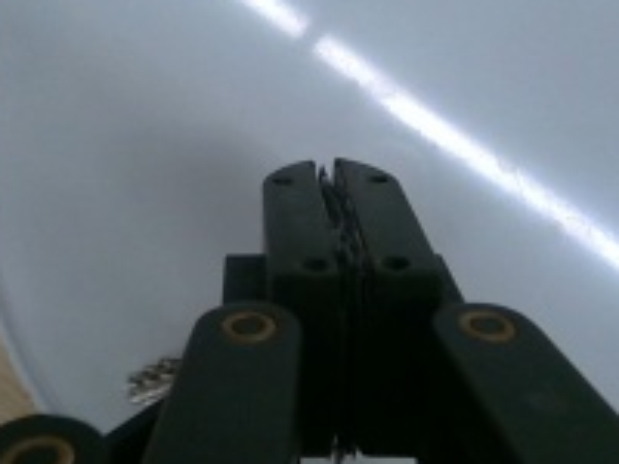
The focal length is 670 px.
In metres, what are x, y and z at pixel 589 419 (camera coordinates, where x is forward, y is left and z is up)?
(0.061, -0.024, -0.016)

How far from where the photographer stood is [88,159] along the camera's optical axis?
14.1 cm

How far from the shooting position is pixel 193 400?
0.202 ft

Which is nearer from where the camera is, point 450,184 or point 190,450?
point 190,450

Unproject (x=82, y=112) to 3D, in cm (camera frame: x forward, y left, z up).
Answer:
(13.9, 4.9, 2.6)

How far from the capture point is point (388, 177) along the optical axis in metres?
0.113

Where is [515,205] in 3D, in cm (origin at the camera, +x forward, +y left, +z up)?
(14.6, -4.4, 0.6)

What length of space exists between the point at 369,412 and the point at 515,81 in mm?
88

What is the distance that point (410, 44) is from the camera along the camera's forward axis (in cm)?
14.3

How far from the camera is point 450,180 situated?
145 mm

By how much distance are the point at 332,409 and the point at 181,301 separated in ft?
0.221

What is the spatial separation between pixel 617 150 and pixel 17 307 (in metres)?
0.133

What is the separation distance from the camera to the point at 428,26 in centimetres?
14.2

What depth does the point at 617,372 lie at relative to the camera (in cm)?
14.7

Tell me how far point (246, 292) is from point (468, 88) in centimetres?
7.8

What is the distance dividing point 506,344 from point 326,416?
2.5cm

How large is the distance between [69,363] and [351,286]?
8.3 centimetres

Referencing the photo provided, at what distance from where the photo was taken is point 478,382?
0.066 meters

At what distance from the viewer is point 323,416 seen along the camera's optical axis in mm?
86

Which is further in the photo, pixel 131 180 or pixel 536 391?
pixel 131 180
